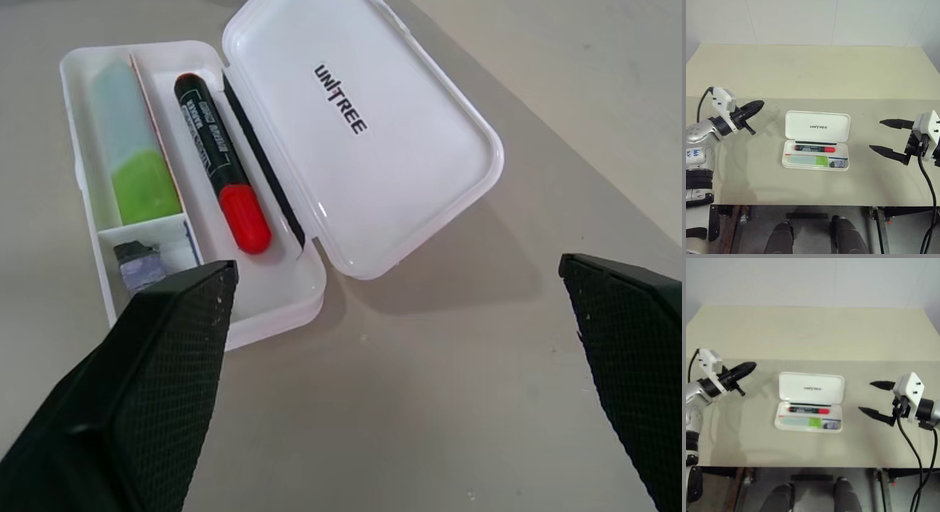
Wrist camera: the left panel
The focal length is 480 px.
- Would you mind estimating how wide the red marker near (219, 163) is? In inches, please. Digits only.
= 0.7
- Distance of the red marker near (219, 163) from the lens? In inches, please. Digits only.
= 9.2
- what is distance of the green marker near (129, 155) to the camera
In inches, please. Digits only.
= 8.8
